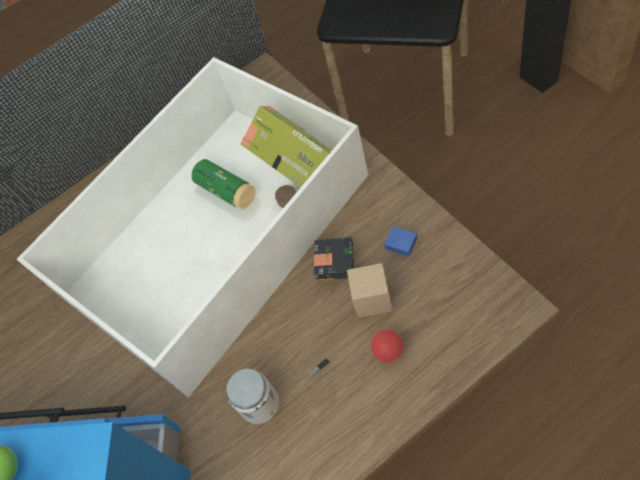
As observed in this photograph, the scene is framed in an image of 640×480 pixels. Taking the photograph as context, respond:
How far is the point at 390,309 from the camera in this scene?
1.332 meters

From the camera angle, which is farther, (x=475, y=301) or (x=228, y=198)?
(x=228, y=198)

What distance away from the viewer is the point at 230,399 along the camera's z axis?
1.203 metres

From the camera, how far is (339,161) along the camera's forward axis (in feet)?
4.507

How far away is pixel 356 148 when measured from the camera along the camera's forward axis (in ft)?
4.614

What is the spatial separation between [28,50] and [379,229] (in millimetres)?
2365

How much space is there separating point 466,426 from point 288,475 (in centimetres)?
86.4

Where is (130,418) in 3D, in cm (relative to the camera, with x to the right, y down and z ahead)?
(-33.5, 31.5, 122.0)

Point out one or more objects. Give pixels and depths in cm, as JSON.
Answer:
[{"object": "jar", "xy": [252, 396], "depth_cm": 119.8}, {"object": "cylinder", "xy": [284, 195], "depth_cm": 149.4}]

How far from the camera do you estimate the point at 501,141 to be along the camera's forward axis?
239.7cm

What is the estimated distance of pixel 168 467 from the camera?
115.9cm

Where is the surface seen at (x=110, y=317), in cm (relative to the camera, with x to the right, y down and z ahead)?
(-43.9, 16.2, 144.7)

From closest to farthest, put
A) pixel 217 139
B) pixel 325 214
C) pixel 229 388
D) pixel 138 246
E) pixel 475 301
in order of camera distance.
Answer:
pixel 229 388, pixel 475 301, pixel 325 214, pixel 138 246, pixel 217 139

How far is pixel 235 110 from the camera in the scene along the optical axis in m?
1.674

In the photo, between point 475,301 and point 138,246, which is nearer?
point 475,301

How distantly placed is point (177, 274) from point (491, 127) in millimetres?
1405

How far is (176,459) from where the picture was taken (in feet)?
4.115

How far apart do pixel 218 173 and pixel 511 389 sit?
106.1 centimetres
